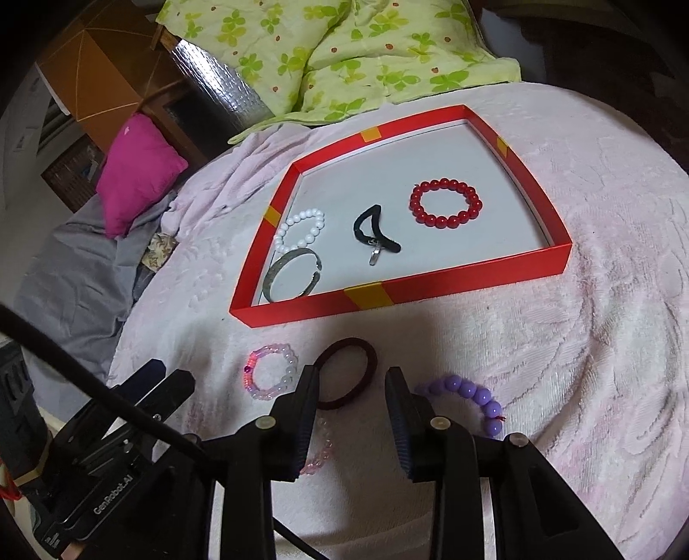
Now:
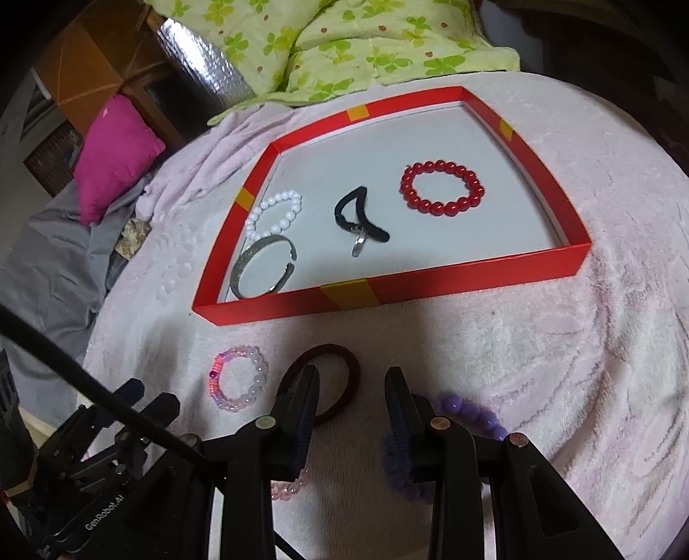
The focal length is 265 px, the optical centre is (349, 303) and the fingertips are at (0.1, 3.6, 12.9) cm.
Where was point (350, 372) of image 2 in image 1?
[368, 359]
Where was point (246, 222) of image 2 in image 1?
[274, 237]
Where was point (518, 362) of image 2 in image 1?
[510, 348]
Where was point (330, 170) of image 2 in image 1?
[348, 189]
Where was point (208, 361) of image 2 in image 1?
[242, 359]
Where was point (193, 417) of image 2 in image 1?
[227, 408]
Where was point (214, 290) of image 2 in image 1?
[248, 296]
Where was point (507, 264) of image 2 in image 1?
[501, 265]
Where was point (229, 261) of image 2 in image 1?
[261, 271]
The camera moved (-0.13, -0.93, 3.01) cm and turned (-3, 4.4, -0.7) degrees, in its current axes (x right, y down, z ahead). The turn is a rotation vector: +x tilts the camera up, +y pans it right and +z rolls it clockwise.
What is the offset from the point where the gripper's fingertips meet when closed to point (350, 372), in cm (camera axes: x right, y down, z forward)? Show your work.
Match in image 1: (368, 359)
Lens distortion: small
With the camera's turn undone = (368, 359) rotated by (3, -4.4, 0.7) degrees = (347, 345)
Disparity in y = 345 - 372 = -27 px
Pixels from centre = 345 - 303 = 42 px
Depth = (focal length * move down - pixels from centre * move ahead) / disparity = (265 * (-0.93) - 42 * 3.01) / (-27) = (-246.45 - 126.42) / (-27) = -372.87 / (-27) = 13.8 cm
Right of the camera = (x - centre x) * depth / focal length = (350 - 349) * 13.8 / 265 = 0.1 cm
Down from the camera = (y - centre y) * depth / focal length = (372 - 303) * 13.8 / 265 = 3.6 cm
Offset = (right, down, depth) - fingertips = (0.1, 3.6, 13.8) - (0.1, 3.6, 12.9) = (0.0, 0.0, 0.9) cm
Between the fingers? maybe
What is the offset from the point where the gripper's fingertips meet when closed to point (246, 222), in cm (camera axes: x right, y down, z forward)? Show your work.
Match in image 1: (274, 237)
Lens distortion: small
With the camera's turn undone = (274, 237) rotated by (3, -4.4, 0.7) degrees = (251, 219)
Disparity in x = 251 - 246 = 5 px, too small to triangulate
Depth ≈ 24.4 cm
Right of the camera ≈ -10.4 cm
Down from the camera ≈ -8.2 cm
Offset = (right, down, depth) - fingertips = (-10.4, -8.2, 24.4) - (0.1, 3.6, 12.9) = (-10.5, -11.8, 11.5) cm
Between the fingers? no
